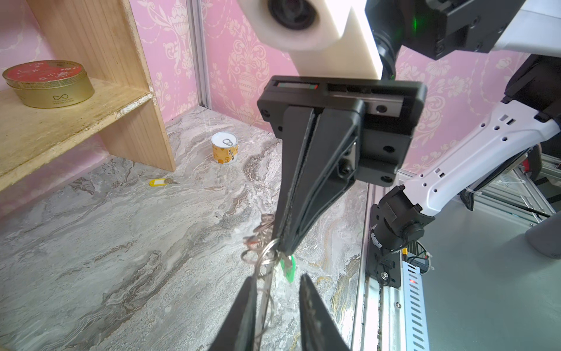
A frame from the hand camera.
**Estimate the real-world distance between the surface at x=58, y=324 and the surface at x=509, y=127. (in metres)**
0.735 m.

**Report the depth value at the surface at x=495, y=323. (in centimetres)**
39.0 cm.

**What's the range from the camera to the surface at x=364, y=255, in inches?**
18.0 in.

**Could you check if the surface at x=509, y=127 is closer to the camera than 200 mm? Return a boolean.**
False

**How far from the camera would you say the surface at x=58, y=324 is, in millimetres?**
308 mm.

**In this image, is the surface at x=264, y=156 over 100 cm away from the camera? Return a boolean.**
False

